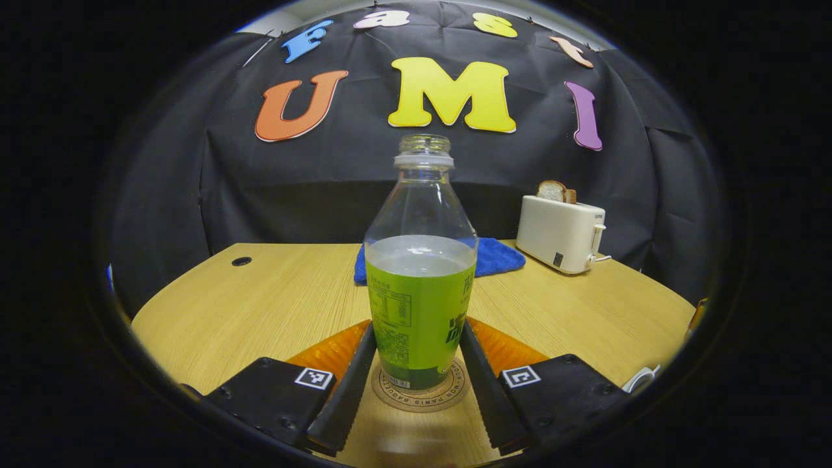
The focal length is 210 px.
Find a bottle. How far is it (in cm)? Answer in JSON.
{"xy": [420, 239], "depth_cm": 8.6}
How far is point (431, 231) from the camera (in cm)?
8.7
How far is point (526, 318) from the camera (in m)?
0.218
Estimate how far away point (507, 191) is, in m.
0.464
